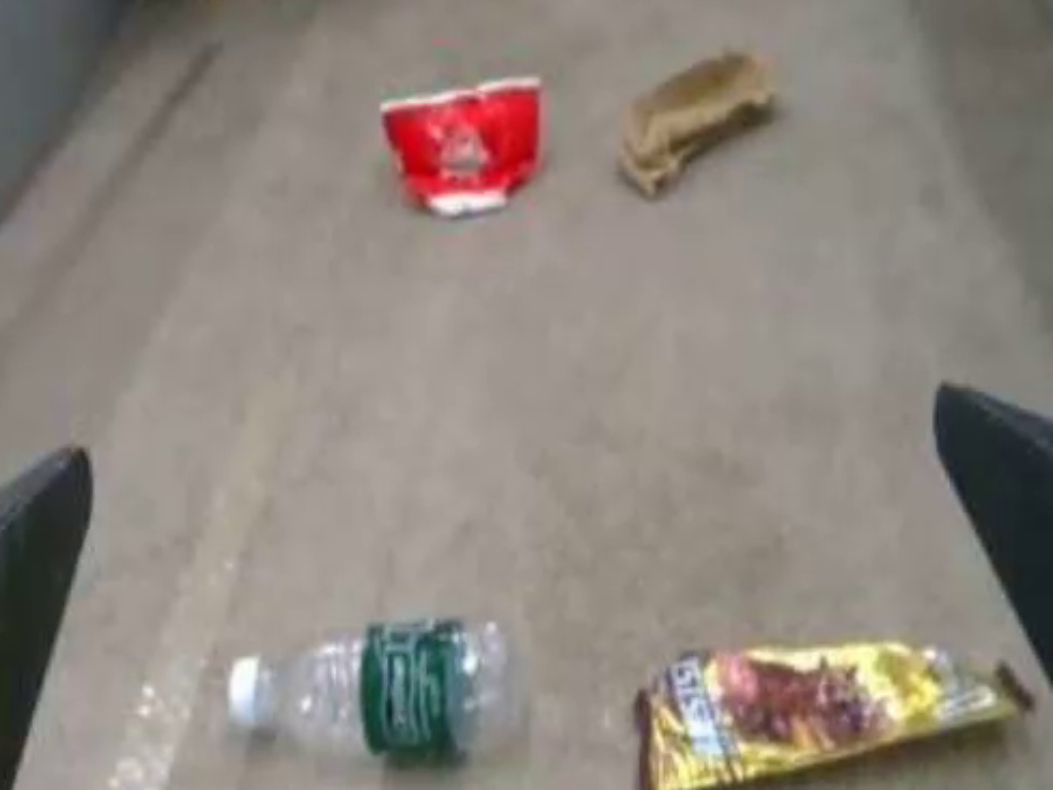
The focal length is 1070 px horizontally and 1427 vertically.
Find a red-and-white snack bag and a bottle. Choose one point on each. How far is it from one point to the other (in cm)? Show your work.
Red-and-white snack bag: at (466, 143), depth ~ 110.0 cm
Bottle: at (429, 687), depth ~ 60.6 cm
Gap in the image plane ~ 29.9 cm
Depth gap = 110.0 - 60.6 = 49.4 cm
Straight-line distance = sqrt(gap in the image plane**2 + depth gap**2) = sqrt(29.9**2 + 49.4**2) = 57.7 cm
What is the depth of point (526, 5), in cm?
148.8
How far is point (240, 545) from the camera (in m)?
0.810
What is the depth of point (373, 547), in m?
0.775
